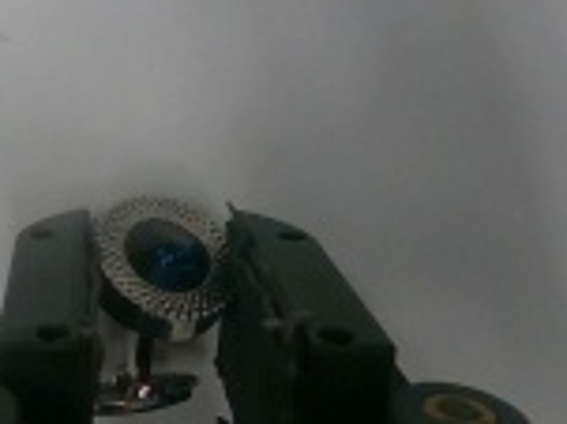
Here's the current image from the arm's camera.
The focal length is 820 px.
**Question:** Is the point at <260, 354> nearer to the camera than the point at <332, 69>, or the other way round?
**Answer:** The point at <260, 354>

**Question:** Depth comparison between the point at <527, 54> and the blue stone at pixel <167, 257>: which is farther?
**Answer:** The point at <527, 54>

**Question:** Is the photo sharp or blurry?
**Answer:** It is rather blurry and low in detail.

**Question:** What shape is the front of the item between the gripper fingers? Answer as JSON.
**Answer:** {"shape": "round"}

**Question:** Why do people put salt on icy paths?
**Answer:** To melt the ice

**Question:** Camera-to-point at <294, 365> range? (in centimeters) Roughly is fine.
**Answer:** About 8 centimeters

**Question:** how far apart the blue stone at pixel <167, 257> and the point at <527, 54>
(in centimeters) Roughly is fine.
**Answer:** About 6 centimeters

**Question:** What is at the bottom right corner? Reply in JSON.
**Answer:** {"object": "dark rounded part with a brass-coloured ring"}

